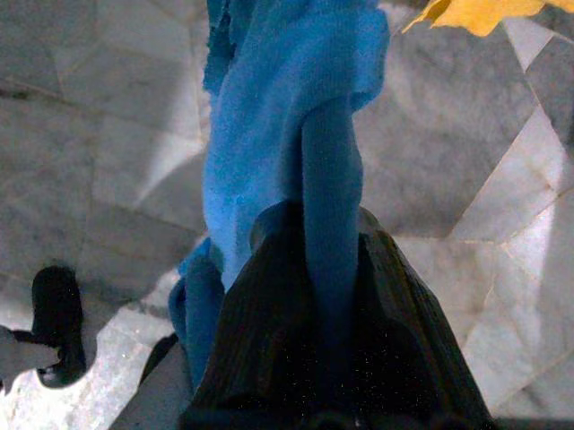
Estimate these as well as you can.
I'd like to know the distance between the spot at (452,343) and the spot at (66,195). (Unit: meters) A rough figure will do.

about 0.69 meters

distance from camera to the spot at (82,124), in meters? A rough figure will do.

about 0.63 meters

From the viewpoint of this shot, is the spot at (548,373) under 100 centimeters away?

yep

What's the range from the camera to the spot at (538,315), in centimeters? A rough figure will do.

about 71 centimeters

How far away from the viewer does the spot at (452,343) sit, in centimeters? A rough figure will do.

about 6 centimeters

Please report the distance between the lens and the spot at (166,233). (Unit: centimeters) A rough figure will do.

about 63 centimeters

